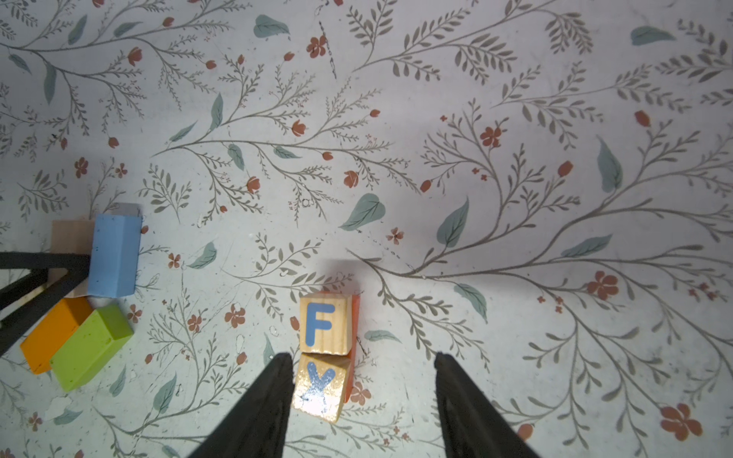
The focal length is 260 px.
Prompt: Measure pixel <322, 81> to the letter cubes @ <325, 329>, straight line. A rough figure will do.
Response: about 165 mm

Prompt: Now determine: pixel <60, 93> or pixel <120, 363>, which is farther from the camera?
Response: pixel <60, 93>

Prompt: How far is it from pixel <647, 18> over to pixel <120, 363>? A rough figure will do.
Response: about 440 mm

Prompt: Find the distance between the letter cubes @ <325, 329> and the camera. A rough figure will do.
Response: about 150 mm

